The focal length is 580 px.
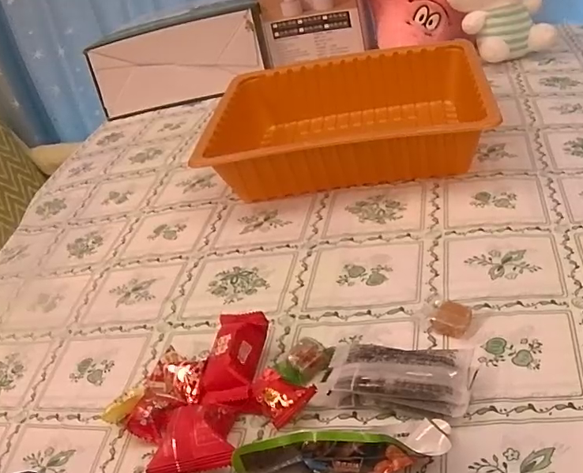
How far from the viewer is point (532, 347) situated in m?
0.333

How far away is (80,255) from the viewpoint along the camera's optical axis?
1.886 feet

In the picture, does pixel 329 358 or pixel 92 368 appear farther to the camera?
pixel 92 368

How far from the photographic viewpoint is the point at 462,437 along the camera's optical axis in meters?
0.294

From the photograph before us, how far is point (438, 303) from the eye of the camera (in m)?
0.385

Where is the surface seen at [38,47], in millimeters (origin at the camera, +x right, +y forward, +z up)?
(-682, 1420, 521)

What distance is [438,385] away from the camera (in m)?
0.306

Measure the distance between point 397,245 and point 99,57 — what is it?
61.1cm

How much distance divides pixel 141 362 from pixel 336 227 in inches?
7.53

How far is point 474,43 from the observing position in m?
0.789

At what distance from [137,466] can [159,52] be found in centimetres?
63.9

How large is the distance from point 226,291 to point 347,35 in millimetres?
469

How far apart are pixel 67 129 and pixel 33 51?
0.247 meters

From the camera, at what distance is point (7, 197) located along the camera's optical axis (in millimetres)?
1350

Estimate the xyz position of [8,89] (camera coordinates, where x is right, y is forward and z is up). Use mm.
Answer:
(-809, 1511, 443)

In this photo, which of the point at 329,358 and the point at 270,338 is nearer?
the point at 329,358

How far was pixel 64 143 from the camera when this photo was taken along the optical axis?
145.5cm

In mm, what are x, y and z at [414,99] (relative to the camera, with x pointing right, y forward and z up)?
(132, 645, 157)

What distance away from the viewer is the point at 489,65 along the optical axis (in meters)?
0.722

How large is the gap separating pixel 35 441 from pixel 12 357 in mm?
114

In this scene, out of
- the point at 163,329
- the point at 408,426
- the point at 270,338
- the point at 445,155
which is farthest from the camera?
the point at 445,155

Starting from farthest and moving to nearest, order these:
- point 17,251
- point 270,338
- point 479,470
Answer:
point 17,251 → point 270,338 → point 479,470

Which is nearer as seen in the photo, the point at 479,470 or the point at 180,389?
the point at 479,470
